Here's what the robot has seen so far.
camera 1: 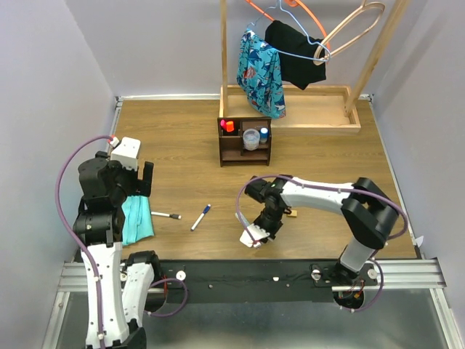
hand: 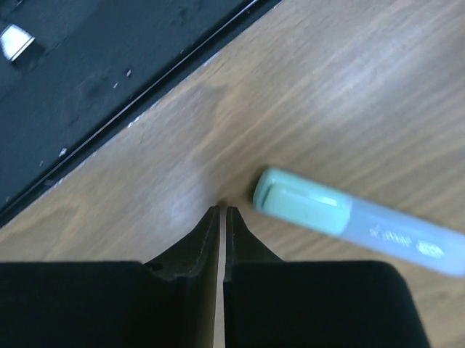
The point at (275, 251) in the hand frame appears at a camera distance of 16.3cm.
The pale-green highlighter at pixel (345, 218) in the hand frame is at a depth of 13.8cm.
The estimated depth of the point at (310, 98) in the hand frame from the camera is 13.6cm.
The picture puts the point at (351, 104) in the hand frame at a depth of 13.5cm.
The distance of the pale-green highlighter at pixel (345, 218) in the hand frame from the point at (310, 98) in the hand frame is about 6.0cm.
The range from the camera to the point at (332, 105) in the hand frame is 13.6cm.
